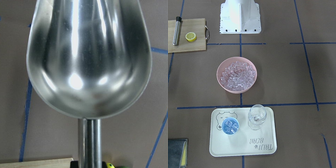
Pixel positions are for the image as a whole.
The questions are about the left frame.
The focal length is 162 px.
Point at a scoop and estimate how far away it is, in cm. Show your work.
Pixel: (88, 52)
Edge pixels: (31, 84), (147, 84)
Size in the image = 147 - 31 = 116 px
Real size: about 9.5 cm
Distance = focal length * real size / size in the image = 162 * 9.5 / 116 = 13.3 cm
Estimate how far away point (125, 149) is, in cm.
48.8
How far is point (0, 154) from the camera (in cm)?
40.0
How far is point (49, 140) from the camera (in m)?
0.418
